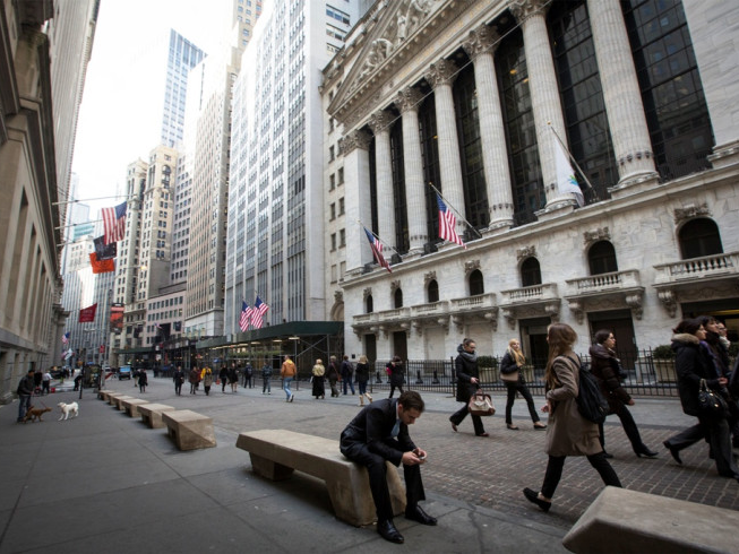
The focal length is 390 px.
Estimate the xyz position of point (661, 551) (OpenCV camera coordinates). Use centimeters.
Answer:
(160, 150, 215)

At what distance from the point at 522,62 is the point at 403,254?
56.2 ft

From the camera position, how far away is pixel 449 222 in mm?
22589

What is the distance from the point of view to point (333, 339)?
39.0 meters

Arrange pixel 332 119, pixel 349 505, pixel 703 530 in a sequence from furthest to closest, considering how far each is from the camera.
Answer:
pixel 332 119, pixel 349 505, pixel 703 530

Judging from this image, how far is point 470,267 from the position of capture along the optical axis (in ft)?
88.8

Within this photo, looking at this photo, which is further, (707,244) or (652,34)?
(652,34)

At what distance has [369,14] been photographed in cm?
4200

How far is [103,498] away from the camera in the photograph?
5.03 m

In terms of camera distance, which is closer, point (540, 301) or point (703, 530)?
point (703, 530)

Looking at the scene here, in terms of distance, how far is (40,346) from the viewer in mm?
34728

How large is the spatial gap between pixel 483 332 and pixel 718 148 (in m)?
15.0

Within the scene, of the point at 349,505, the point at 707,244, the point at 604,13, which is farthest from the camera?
the point at 604,13

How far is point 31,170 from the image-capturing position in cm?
1954

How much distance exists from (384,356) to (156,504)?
28797 millimetres

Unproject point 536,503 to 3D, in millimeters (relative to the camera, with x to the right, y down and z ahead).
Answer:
(1902, 2572, 4462)

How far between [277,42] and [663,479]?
71019 millimetres

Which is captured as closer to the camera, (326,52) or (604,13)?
(604,13)

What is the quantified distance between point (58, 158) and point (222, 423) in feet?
108

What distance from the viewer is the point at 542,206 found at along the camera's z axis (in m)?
25.9

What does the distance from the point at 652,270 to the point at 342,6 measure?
54504 mm

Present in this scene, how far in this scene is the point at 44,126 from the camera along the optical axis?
63.5ft

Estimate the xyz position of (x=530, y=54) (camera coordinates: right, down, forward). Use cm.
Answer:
(1032, -1426, 2523)
